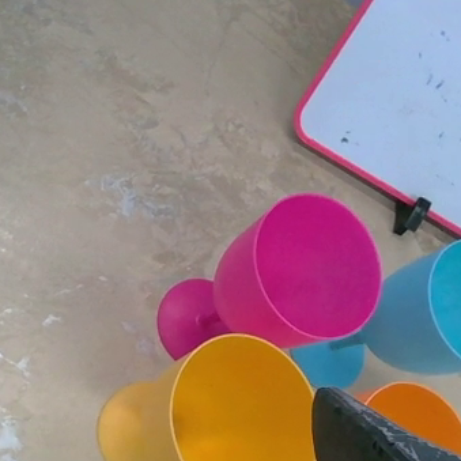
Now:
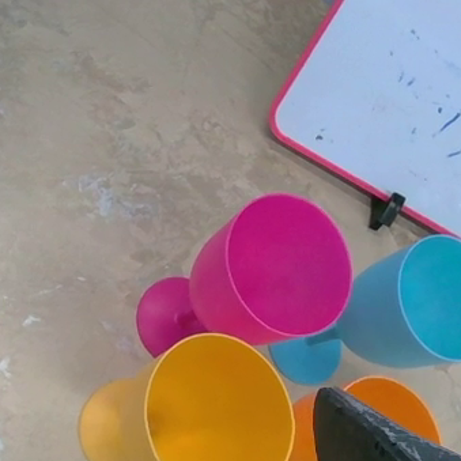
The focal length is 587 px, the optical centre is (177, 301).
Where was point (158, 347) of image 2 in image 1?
[179, 349]
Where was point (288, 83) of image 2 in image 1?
[314, 85]
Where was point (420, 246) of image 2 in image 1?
[451, 250]
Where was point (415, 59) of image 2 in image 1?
[444, 61]
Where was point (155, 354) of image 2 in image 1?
[177, 356]
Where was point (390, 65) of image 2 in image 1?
[419, 68]
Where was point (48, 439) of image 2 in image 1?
[66, 440]
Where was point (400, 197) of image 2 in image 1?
[426, 202]
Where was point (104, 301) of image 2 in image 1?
[124, 301]
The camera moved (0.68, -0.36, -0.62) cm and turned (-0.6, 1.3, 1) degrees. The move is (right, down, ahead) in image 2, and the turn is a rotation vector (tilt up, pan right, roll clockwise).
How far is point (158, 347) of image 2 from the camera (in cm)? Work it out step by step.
Same point in image 1: (179, 349)
Lens distortion: small
Corrected for the turn = (179, 349) rotated by (0.6, -1.3, -1) degrees = (166, 343)
Shift in x = 166 − 158 = 8 px, too small to triangulate
Depth ≈ 46.2 cm
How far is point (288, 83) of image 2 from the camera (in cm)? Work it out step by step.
Same point in image 1: (314, 85)
Lens distortion: small
Corrected for the turn = (314, 85) rotated by (0.6, -1.3, -1) degrees = (297, 77)
Shift in x = 297 − 288 = 9 px, too small to triangulate
Depth ≈ 51.0 cm
